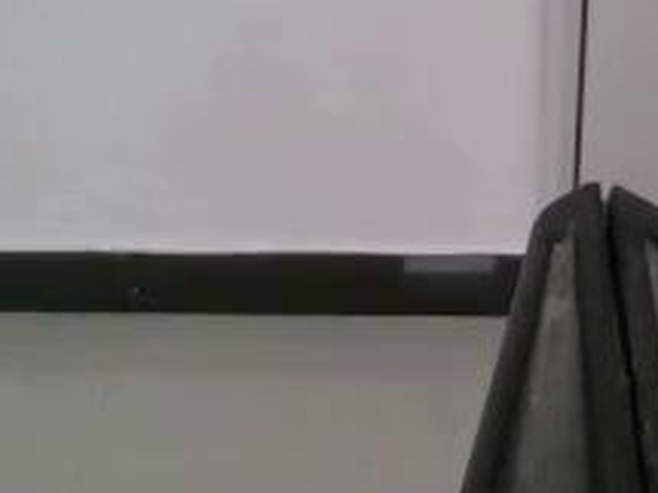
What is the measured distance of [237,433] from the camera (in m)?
0.758

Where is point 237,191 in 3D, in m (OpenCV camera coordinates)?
(-0.068, -0.042, 0.789)

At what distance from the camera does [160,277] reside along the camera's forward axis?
0.829 metres

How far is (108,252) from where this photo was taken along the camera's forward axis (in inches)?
32.64

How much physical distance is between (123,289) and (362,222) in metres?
0.204

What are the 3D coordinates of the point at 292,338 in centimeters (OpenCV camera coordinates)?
(-2.8, 7.4, 80.9)

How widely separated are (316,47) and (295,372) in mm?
250

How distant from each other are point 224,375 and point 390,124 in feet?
0.768

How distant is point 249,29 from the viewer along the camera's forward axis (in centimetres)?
71.5

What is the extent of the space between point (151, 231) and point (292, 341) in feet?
0.460

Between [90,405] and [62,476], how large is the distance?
0.204ft

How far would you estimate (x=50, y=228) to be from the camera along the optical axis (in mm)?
830

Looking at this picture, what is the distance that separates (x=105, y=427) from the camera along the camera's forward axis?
776mm

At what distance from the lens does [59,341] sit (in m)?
0.838

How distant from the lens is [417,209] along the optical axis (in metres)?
0.775

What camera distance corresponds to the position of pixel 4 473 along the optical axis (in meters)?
0.760

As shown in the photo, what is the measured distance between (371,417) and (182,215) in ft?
0.715

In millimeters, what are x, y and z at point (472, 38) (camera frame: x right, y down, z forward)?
(101, -146, 692)
